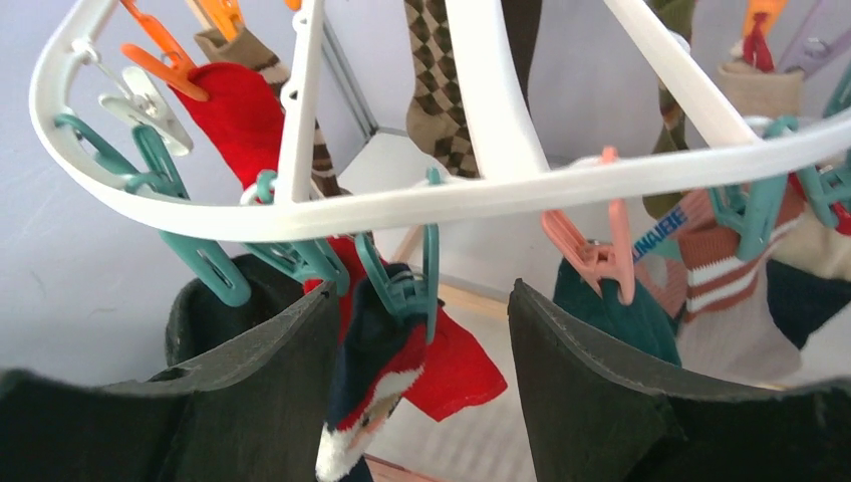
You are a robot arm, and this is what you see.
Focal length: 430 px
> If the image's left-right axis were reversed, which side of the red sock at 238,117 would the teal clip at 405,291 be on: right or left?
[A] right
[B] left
B
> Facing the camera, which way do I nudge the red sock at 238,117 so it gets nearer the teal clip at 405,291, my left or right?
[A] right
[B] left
B
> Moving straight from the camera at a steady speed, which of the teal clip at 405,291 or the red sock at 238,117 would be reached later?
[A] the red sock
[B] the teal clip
A
